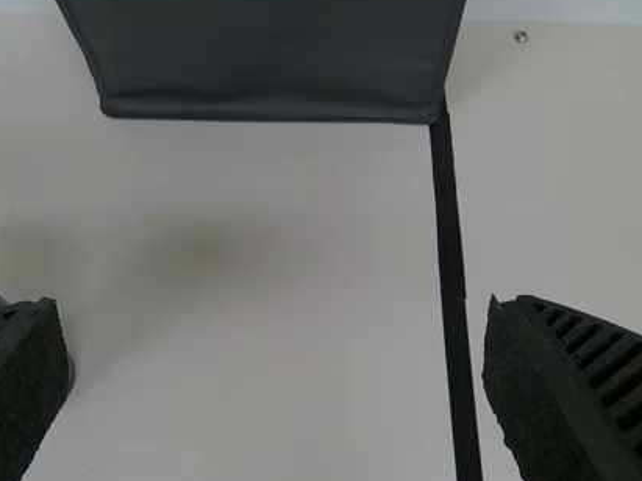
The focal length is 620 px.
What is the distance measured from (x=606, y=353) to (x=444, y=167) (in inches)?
17.58

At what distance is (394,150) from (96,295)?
10.72 inches

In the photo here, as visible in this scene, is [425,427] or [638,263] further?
[638,263]

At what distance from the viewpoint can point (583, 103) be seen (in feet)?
1.840

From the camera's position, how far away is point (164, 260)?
0.482 m

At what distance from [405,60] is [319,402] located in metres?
0.274

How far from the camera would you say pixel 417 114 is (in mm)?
543

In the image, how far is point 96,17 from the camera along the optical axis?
45.9 cm

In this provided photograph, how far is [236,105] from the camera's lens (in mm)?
539

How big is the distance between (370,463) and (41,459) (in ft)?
0.741

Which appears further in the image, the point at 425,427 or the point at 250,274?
the point at 250,274

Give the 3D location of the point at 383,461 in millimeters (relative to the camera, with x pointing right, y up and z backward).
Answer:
(43, -152, -412)

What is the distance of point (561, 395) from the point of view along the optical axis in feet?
0.277

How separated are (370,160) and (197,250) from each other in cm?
16.5

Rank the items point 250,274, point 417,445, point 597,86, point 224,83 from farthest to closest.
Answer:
1. point 597,86
2. point 224,83
3. point 250,274
4. point 417,445

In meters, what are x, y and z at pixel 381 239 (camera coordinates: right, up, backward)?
(0.049, 0.000, -0.493)

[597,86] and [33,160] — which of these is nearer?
[33,160]

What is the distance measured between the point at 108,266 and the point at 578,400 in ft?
1.459

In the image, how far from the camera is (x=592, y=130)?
21.52 inches

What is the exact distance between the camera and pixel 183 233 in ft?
1.619

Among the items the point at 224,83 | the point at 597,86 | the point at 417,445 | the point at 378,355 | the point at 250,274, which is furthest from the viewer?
the point at 597,86

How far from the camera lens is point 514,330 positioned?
0.102 meters

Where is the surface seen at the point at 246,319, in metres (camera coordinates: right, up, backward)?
(-0.056, -0.060, -0.459)
